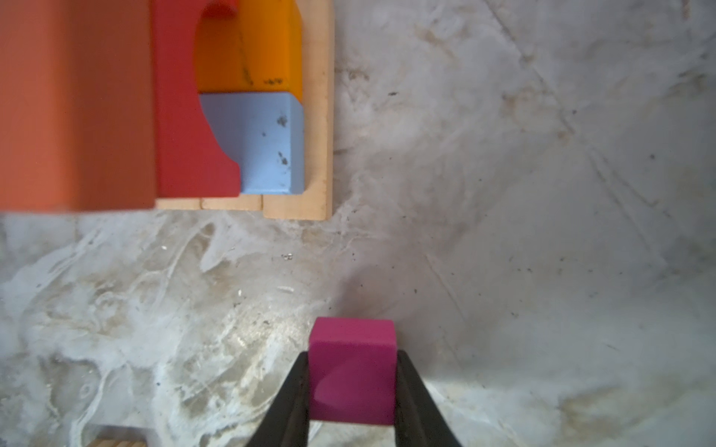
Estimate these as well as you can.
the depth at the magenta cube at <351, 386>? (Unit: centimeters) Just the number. 8.5
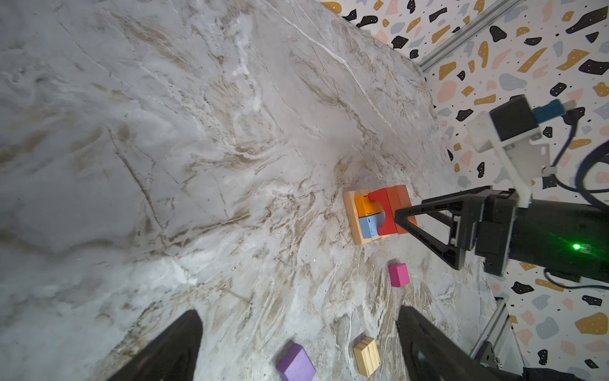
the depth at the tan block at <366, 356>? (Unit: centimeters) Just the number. 26.9
